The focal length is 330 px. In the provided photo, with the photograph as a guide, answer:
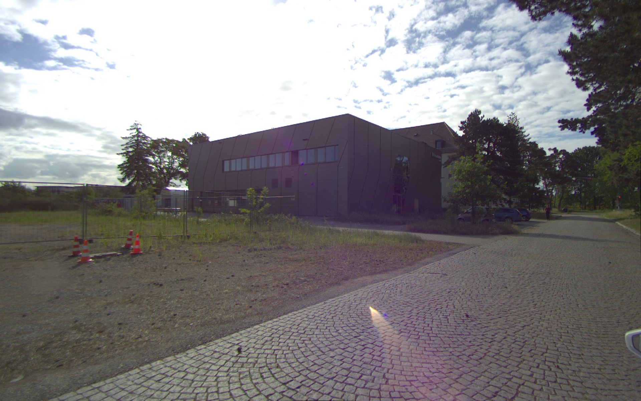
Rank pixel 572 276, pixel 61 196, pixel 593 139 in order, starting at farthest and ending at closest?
pixel 61 196, pixel 593 139, pixel 572 276

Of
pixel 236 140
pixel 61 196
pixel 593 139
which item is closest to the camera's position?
pixel 593 139

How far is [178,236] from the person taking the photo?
1281cm

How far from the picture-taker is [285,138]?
37.9m

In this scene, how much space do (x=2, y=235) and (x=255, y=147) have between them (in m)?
29.8

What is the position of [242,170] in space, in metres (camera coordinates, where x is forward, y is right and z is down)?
(42.81, -10.52, -4.11)

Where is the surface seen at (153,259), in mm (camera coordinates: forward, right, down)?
(8046, -4156, 1326)

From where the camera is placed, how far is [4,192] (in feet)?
179

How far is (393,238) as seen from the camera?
13.8m

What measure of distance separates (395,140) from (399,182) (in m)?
5.16

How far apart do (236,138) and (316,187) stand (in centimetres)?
1518

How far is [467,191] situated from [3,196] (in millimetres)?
66300

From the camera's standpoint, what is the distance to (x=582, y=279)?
657 cm

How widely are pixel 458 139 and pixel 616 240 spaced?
47.3m

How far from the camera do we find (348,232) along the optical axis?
15.1 m

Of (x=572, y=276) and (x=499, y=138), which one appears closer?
(x=572, y=276)

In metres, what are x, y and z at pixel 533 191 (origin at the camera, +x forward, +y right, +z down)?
(47.68, 30.59, -1.60)

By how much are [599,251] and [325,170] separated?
2565 cm

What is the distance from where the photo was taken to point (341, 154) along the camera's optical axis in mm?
32898

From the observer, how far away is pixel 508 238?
47.0 feet

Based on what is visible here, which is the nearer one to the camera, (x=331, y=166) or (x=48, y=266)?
(x=48, y=266)

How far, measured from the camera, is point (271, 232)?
47.1 ft

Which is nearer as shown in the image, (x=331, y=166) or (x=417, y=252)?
(x=417, y=252)
